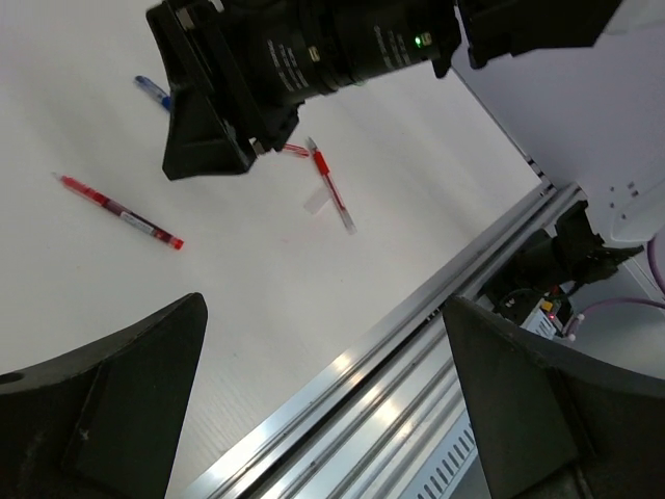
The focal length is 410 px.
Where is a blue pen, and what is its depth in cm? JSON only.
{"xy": [147, 83], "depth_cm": 42.9}
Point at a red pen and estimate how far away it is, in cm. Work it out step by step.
Pixel: (73, 184)
Opposite edges: (54, 173), (181, 247)
Size in pixels = sqrt((181 - 54)^2 + (247 - 173)^2) = 147 px
True size ≈ 12.5 cm
Depth = focal length * true size / size in pixels = 410 * 12.5 / 147 = 34.9 cm
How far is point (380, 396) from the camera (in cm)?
40.8
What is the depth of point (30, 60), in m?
0.385
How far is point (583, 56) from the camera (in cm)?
68.8
